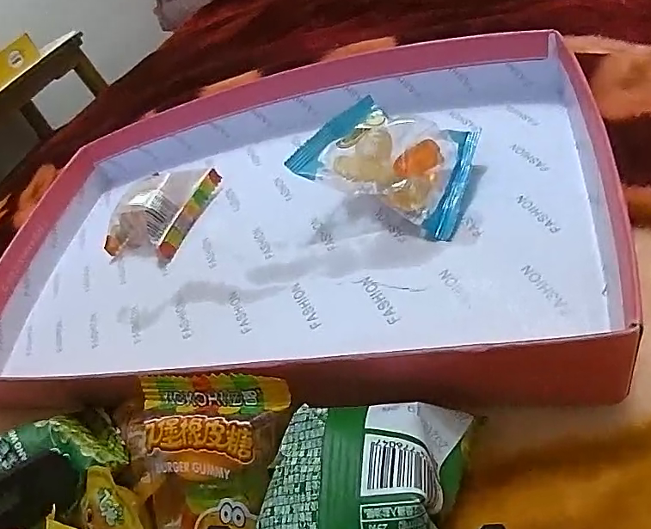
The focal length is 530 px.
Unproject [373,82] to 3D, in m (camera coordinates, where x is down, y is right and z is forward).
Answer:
(-0.092, 0.022, 0.253)

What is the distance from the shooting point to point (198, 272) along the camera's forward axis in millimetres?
220

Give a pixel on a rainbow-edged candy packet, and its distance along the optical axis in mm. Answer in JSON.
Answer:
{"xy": [162, 215], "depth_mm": 237}

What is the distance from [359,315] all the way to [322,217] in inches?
2.27

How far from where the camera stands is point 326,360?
0.407ft

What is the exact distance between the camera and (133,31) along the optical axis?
204.5 cm

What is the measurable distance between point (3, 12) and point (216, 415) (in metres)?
1.977

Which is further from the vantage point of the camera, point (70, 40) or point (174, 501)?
point (70, 40)

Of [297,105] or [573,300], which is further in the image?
[297,105]

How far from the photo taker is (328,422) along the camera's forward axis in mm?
113

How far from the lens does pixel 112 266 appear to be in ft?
0.833

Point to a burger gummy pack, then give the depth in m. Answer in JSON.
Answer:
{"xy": [204, 460], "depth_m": 0.123}

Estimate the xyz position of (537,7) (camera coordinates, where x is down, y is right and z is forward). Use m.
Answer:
(-0.211, 0.155, 0.357)

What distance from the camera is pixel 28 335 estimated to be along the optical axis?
0.247 meters

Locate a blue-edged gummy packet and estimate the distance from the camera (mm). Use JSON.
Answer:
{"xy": [389, 168], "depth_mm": 198}

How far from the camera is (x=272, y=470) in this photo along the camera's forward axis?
0.119 m

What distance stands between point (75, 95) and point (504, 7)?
1.731 meters

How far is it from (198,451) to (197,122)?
21.5 cm

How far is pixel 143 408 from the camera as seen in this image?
0.499 ft

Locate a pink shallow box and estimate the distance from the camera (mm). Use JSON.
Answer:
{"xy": [415, 377], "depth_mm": 124}

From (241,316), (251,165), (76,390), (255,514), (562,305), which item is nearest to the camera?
(255,514)
